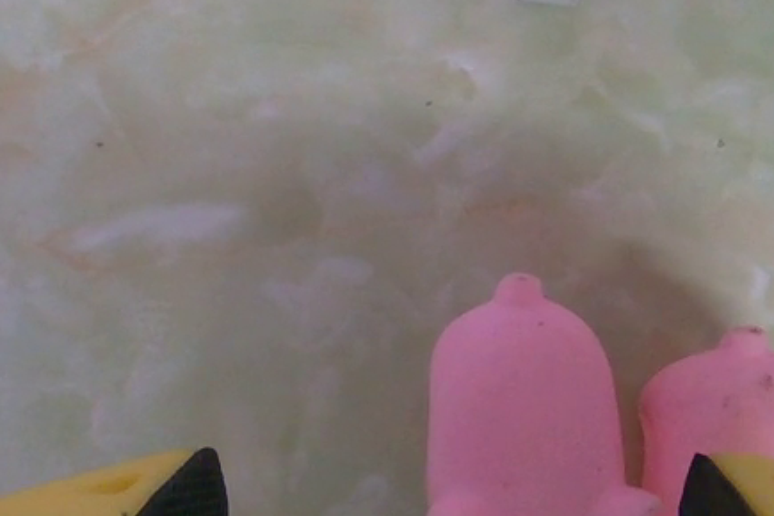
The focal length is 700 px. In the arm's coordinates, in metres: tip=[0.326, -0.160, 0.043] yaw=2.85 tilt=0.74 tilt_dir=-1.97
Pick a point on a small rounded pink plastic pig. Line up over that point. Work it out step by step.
Small rounded pink plastic pig: pixel (529, 491)
Spot straight below the gripper: (452, 439)
Offset right in the image ≈ 0.011 m
Offset up in the image ≈ -0.007 m
Image right, in the arm's axes = (cos(yaw), sin(yaw)) = (cos(2.85), sin(2.85)) = (-0.958, 0.287)
Image up, in the arm's axes = (-sin(yaw), cos(yaw)) = (-0.287, -0.958)
Move = offset right * image right + offset up * image up = 0.011 * (-0.958, 0.287) + (-0.007) * (-0.287, -0.958) = (-0.009, 0.010) m
Goal = tip + move = (0.326, -0.160) + (-0.009, 0.010) = (0.317, -0.150) m
Distance to move = sqrt((-0.009)^2 + 0.010^2) = 0.013 m
Already lined up (within 0.02 m)? 0.013 < 0.02, so yes
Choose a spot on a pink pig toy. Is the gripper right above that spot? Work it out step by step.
Pink pig toy: pixel (735, 397)
Spot straight below the gripper: (452, 439)
Offset right in the image ≈ 0.042 m
Offset up in the image ≈ 0.006 m
Image right, in the arm's axes = (cos(yaw), sin(yaw)) = (cos(2.85), sin(2.85)) = (-0.958, 0.287)
Image up, in the arm's axes = (-sin(yaw), cos(yaw)) = (-0.287, -0.958)
Move = offset right * image right + offset up * image up = 0.042 * (-0.958, 0.287) + 0.006 * (-0.287, -0.958) = (-0.042, 0.006) m
Goal = tip + move = (0.326, -0.160) + (-0.042, 0.006) = (0.284, -0.154) m
Distance to move = sqrt((-0.042)^2 + 0.006^2) = 0.042 m
Lined up (within 0.02 m)? 0.042 >= 0.02, so no
